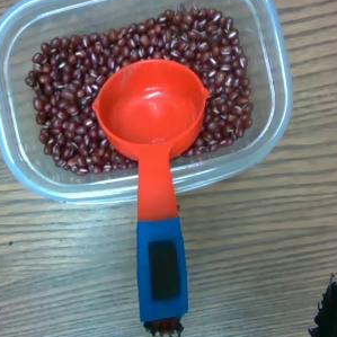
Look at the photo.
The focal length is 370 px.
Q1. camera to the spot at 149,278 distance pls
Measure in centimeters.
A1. 16.7 centimeters

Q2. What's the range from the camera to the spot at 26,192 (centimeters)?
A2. 26.5 centimeters

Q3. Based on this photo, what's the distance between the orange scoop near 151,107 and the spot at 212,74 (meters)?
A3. 0.043 meters

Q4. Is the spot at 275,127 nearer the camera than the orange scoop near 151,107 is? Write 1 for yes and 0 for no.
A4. 1

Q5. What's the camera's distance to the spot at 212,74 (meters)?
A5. 0.228 meters

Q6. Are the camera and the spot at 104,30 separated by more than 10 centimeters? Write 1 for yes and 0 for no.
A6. 1

